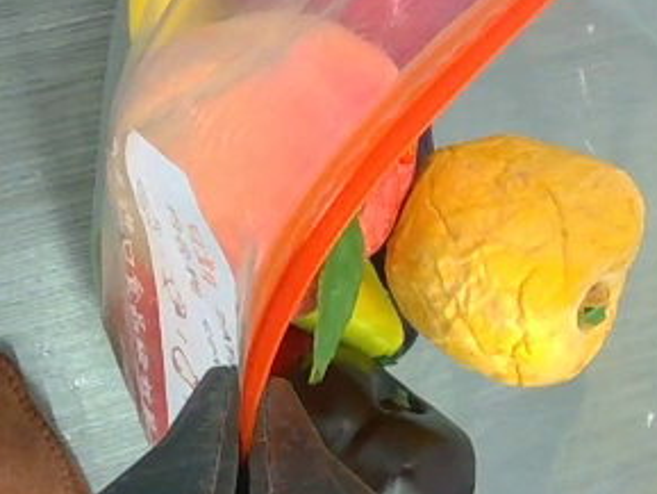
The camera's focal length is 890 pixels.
Question: What's the depth of the point at x=317, y=456 in this frame? Round it.
Answer: Approx. 10 cm.

Question: Depth to the point at x=426, y=451, please. Round it.
Answer: Approx. 22 cm.

Question: Which is nearer to the camera, would you say: the point at x=342, y=328 or the point at x=112, y=435?
Answer: The point at x=342, y=328.

Question: Distance of the point at x=526, y=103 from the lens? Round it.
Answer: Approx. 39 cm.

Question: So how far away from us is the point at x=87, y=415 in this picture? Round it.
Answer: Approx. 35 cm.

